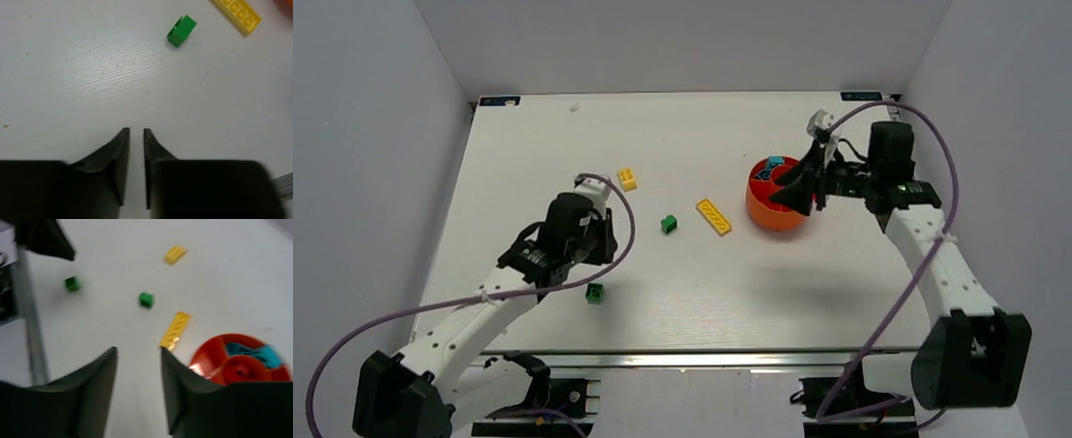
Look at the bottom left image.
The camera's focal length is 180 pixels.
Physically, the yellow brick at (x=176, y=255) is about 6.0cm in length.
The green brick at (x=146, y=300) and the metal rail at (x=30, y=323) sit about 32.5cm from each other.
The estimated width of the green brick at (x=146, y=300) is 3.6cm.
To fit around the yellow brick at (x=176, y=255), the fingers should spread 3.8cm.
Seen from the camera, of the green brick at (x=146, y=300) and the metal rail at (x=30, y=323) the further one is the metal rail.
